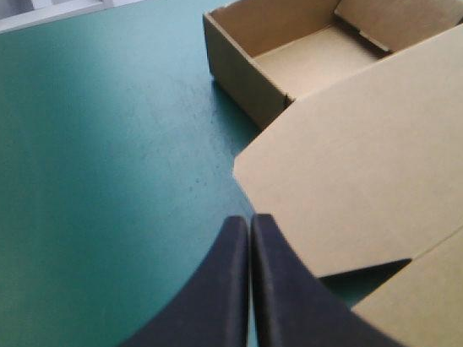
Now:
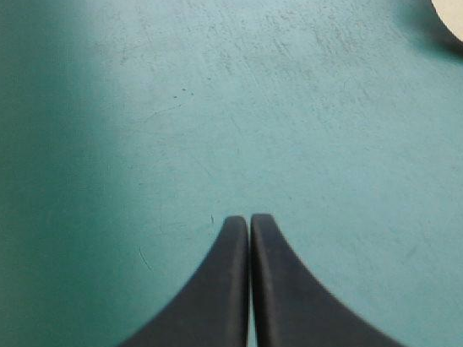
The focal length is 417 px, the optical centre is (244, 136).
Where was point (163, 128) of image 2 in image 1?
[184, 223]
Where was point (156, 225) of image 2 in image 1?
hidden
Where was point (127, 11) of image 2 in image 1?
[140, 104]
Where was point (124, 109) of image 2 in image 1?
[149, 207]
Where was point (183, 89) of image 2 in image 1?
[196, 180]
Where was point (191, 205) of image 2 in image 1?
hidden
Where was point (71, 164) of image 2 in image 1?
[113, 268]
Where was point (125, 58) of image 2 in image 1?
[144, 155]
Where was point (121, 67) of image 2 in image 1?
[142, 164]
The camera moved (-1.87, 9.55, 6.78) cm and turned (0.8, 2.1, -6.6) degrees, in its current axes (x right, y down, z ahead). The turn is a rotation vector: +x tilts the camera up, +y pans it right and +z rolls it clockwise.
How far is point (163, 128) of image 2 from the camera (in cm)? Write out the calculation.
Match in image 1: (184, 223)
Lens distortion: small
Corrected for the turn = (184, 223) rotated by (-0.8, -2.1, 6.6) degrees = (158, 221)
Shift in y = 221 - 128 = 93 px
Pixels from centre = 221 - 136 = 85 px
Depth = (focal length * move down - pixels from centre * move ahead) / shift = (417 * 9.55 - 85 * 6.78) / 93 = (3982.35 - 576.3) / 93 = 3406.05 / 93 = 36.6 cm
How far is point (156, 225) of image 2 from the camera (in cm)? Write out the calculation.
Match in image 1: hidden, so can't triangulate
Depth by eye: about 30.1 cm
